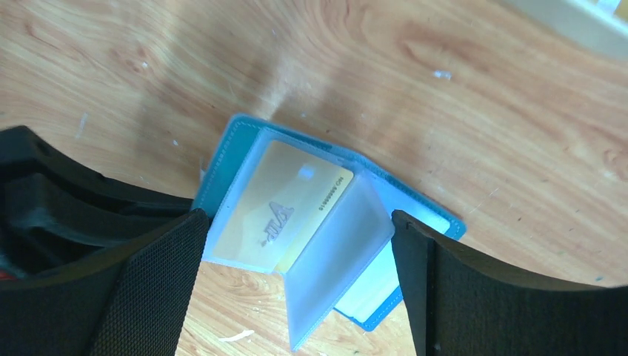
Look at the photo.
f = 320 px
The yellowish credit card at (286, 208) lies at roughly eighteen centimetres from the camera.
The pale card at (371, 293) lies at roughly twenty-two centimetres from the camera.
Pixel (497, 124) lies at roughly eighteen centimetres from the camera.
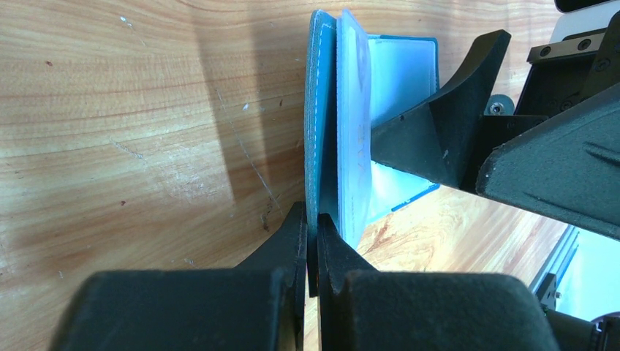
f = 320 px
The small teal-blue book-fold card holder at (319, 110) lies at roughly ten centimetres from the camera.
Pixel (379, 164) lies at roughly eighteen centimetres from the camera.
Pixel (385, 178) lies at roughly nineteen centimetres from the camera.
